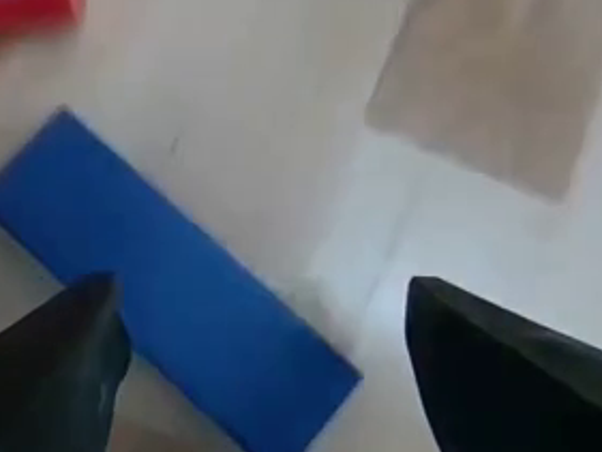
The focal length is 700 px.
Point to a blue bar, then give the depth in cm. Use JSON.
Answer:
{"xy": [159, 292], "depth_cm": 12.4}

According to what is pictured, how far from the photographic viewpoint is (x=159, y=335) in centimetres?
12.3

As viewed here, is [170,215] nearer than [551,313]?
Yes

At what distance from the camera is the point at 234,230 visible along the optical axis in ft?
0.467

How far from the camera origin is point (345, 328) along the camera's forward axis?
144mm

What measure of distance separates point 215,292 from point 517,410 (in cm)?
6.0

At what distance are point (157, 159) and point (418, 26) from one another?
0.064 m

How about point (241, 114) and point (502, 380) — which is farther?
point (241, 114)

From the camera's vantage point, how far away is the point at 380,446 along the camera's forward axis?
0.142 m

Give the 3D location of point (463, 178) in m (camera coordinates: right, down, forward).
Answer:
(0.033, -0.010, 0.153)

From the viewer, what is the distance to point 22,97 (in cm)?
13.8

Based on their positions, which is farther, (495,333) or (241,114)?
(241,114)

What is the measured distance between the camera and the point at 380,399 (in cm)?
14.3

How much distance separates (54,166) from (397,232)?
70 millimetres

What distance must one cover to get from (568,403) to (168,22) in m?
0.109

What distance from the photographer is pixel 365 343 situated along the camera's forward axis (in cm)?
14.4

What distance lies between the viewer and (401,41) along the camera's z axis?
0.154 metres

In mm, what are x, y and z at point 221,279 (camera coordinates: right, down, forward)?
(-15, 10, 126)
